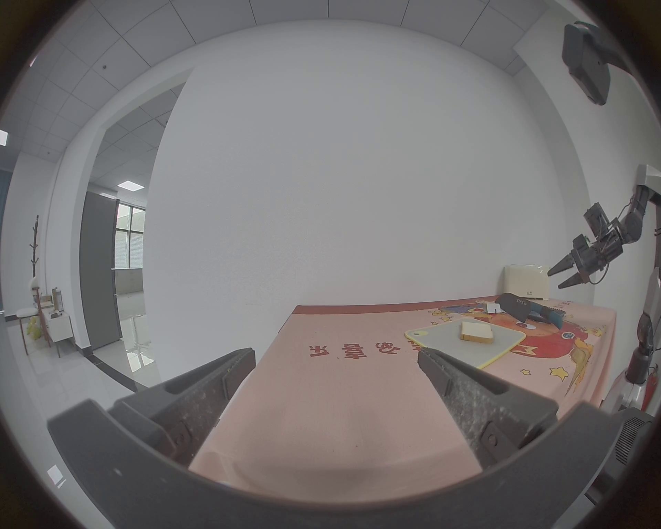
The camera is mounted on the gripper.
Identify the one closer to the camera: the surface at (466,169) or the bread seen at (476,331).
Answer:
bread seen at (476,331)
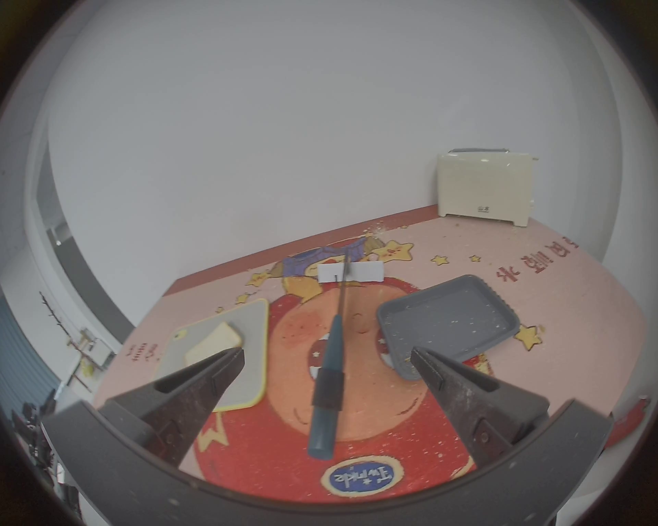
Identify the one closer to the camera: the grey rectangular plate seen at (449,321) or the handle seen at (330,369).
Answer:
handle
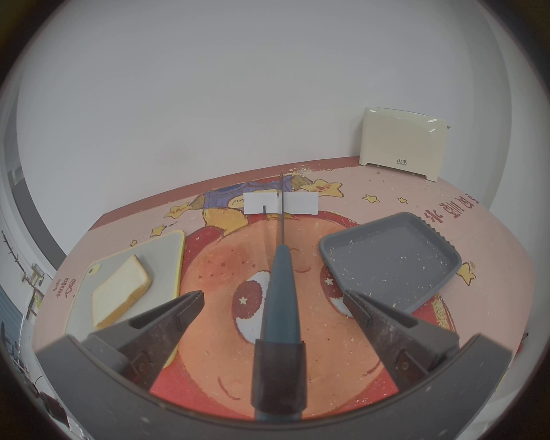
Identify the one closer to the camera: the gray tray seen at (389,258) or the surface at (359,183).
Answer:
gray tray seen at (389,258)
